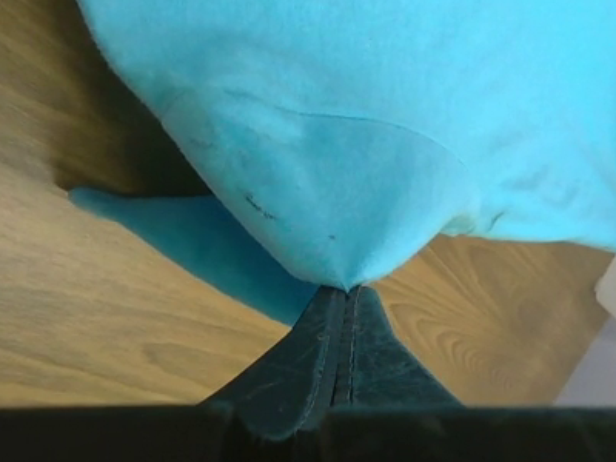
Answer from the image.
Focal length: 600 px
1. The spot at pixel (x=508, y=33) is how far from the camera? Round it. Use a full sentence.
The estimated depth of the spot at pixel (x=508, y=33) from the camera is 33 cm.
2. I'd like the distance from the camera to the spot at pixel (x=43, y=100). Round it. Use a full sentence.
From the look of it, the spot at pixel (x=43, y=100) is 19 cm from the camera.
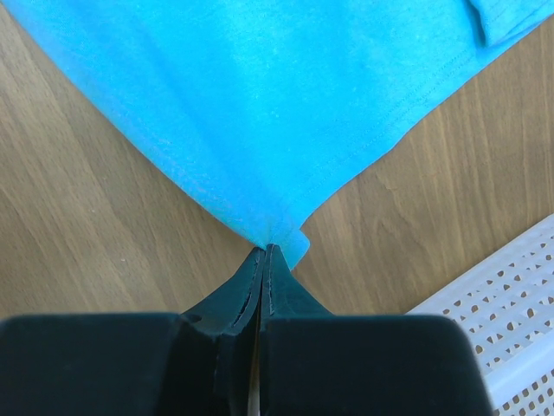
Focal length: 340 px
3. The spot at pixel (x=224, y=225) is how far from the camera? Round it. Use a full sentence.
The estimated depth of the spot at pixel (x=224, y=225) from the camera is 20 cm.
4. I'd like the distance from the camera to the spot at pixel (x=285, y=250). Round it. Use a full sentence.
From the look of it, the spot at pixel (x=285, y=250) is 21 cm from the camera.
